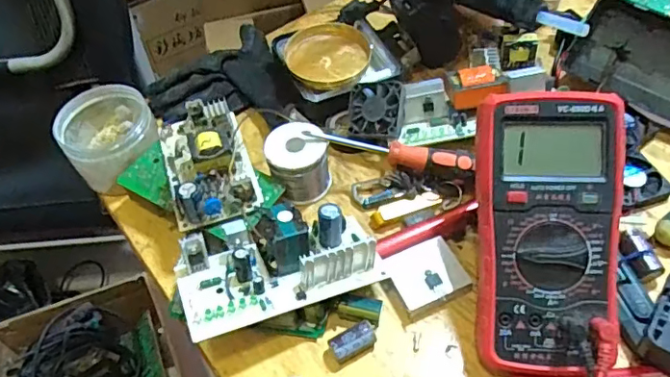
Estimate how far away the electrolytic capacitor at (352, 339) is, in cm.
40.1
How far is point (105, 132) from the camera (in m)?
0.492
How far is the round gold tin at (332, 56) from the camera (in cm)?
55.2
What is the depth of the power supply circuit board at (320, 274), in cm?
40.7
